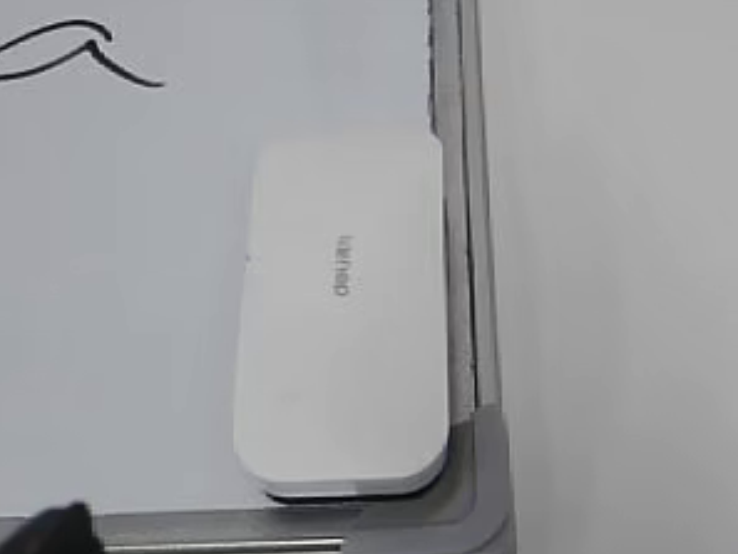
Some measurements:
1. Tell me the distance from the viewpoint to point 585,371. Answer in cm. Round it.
Approx. 38 cm
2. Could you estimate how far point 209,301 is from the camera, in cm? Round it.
Approx. 41 cm
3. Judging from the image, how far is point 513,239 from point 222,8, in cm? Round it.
Approx. 16 cm
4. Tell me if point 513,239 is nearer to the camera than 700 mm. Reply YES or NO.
YES
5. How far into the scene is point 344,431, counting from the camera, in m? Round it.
Approx. 0.33 m
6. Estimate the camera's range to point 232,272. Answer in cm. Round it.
Approx. 42 cm
